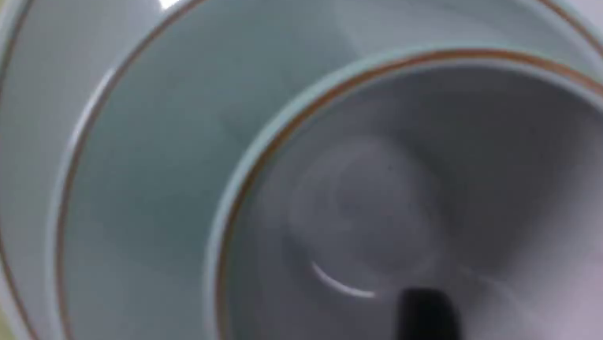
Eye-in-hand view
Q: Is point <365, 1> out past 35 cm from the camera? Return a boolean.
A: false
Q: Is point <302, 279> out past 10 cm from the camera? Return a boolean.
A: true
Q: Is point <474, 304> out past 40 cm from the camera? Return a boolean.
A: false
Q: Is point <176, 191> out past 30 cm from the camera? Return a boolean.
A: false
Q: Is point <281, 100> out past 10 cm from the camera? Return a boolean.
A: true
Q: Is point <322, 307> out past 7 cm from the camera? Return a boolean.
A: true
